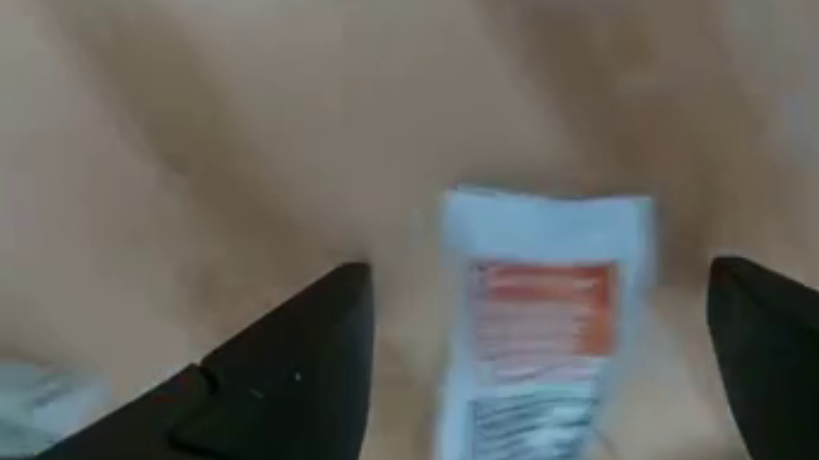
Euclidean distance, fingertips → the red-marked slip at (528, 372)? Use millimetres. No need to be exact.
13 mm

